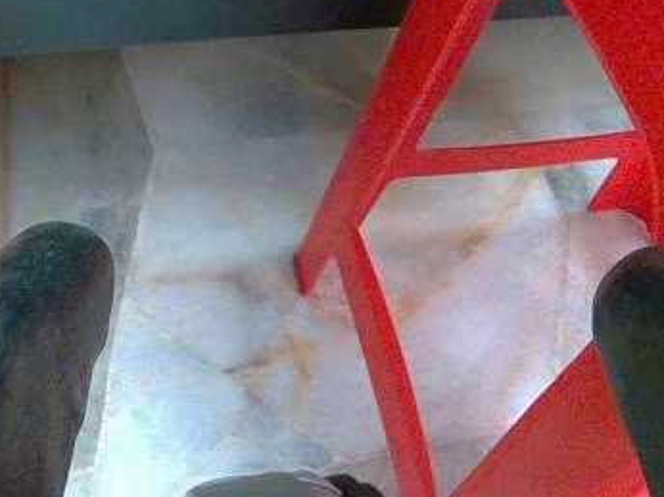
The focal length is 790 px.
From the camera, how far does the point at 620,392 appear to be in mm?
100

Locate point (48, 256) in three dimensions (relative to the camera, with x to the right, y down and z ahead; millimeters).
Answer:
(-32, 1, 88)

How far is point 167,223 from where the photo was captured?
664mm

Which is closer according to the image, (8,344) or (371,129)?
(8,344)

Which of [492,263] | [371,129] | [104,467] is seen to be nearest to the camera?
[371,129]

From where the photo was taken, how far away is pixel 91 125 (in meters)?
0.706

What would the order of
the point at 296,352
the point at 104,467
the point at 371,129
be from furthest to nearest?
the point at 296,352 → the point at 104,467 → the point at 371,129

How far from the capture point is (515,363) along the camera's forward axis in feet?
2.126

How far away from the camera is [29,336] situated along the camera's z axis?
0.073 metres

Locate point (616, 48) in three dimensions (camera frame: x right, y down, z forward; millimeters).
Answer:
(92, -65, 257)

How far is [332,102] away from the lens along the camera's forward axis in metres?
0.782

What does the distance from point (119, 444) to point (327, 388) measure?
0.527ft

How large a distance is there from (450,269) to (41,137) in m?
0.379

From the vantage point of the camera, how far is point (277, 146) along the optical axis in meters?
0.736

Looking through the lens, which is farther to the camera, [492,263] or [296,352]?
[492,263]

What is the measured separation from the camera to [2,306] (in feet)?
0.244

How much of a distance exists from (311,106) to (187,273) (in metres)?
0.231

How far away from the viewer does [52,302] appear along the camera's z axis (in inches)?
3.18

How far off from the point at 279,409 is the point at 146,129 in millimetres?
294

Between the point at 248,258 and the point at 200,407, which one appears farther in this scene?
the point at 248,258

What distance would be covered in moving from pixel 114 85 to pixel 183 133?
87 millimetres

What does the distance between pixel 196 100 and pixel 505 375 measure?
382 millimetres

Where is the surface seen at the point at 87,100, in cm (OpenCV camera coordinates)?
(-22.9, -13.8, 72.2)
